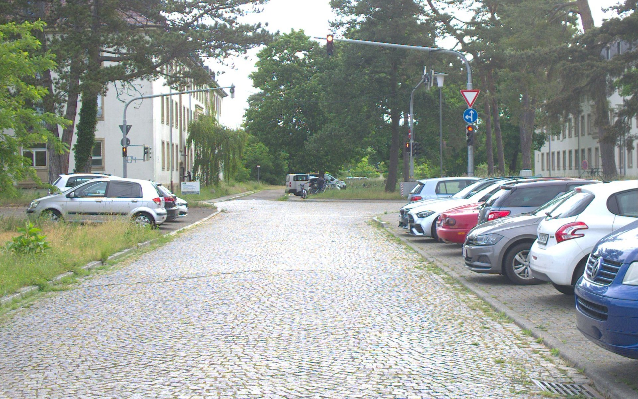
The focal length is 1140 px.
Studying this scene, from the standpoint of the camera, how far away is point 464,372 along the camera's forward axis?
906 centimetres

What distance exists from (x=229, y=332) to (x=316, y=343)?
1014 mm

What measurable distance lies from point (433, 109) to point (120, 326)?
60.7 metres

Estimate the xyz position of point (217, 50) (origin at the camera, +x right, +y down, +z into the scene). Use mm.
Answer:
(-4236, -6146, 48545)

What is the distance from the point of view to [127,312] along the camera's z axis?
1305 cm

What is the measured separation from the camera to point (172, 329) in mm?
11305

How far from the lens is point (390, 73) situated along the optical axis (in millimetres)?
77930

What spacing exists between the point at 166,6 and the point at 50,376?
41.6 metres

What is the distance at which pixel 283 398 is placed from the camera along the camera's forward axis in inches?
312

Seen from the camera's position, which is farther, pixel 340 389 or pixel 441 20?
pixel 441 20

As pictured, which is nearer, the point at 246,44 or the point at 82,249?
the point at 82,249

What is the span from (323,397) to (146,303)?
20.6 ft

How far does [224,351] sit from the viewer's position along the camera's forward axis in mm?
9902

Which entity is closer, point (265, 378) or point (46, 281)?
point (265, 378)

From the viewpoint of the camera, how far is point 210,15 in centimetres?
5241

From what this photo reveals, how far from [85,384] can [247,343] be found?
2.14 m

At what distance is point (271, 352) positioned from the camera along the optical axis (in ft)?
32.3

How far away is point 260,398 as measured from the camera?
7.92 metres

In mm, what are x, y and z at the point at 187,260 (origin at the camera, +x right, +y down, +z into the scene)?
(-2356, 1176, 20693)

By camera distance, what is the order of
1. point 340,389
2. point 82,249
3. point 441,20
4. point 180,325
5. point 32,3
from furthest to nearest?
point 441,20
point 32,3
point 82,249
point 180,325
point 340,389

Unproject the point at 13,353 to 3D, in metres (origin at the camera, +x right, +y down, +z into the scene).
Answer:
(-2.70, 1.40, 10.13)

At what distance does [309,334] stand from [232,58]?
40621 mm

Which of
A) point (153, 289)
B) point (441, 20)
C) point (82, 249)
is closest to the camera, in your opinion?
point (153, 289)
